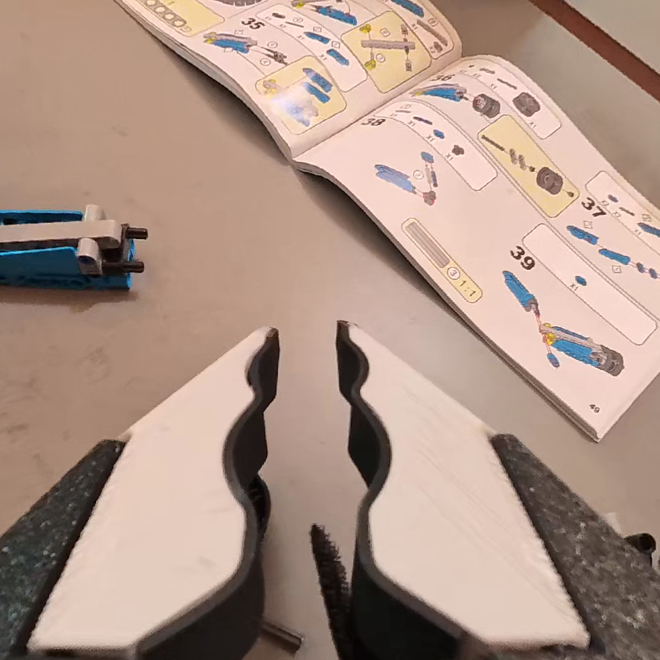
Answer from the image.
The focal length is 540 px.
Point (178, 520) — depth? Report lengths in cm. 7.5
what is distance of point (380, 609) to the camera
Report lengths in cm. 6.8
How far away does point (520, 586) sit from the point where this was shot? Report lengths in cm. 6.7
